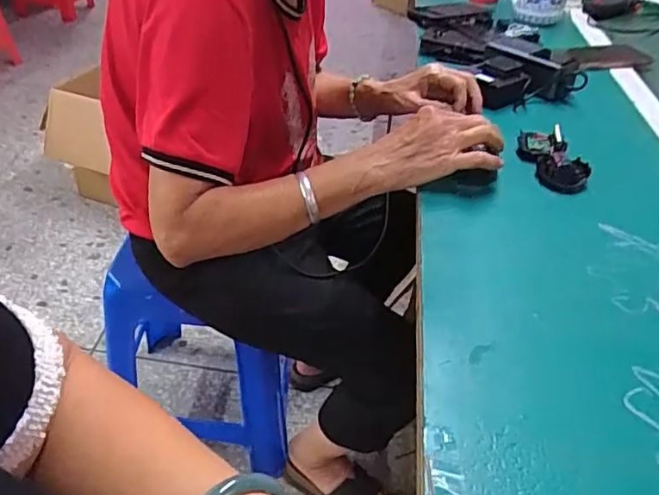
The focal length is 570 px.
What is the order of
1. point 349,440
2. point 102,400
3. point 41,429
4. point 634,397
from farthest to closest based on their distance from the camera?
point 349,440 > point 634,397 > point 102,400 > point 41,429

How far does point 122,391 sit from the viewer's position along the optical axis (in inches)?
12.45

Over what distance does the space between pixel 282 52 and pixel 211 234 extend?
0.239 m

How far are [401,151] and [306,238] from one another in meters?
0.258

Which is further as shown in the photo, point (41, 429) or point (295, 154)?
point (295, 154)

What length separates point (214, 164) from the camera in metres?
0.597

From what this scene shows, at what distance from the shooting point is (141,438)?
29.1 centimetres

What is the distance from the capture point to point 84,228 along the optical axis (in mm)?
1760

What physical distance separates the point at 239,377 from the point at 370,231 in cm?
53.2

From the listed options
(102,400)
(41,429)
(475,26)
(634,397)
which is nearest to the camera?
(41,429)

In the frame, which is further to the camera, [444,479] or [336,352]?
[336,352]

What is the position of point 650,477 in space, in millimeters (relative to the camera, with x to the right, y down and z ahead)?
(198, 142, 358)

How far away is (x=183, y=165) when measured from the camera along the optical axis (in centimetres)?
58.3

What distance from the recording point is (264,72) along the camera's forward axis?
660mm

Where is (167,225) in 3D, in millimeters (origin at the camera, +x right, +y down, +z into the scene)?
(-173, -23, 595)

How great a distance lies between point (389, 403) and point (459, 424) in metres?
0.490

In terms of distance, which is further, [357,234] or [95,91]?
[95,91]

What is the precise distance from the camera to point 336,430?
35.70 inches

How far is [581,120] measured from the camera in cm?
75.2

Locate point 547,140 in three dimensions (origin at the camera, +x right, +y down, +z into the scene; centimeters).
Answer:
(24.7, -12.1, 67.5)

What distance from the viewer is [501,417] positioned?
0.385 metres

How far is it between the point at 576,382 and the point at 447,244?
0.178m

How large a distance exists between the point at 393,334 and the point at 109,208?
4.470 ft
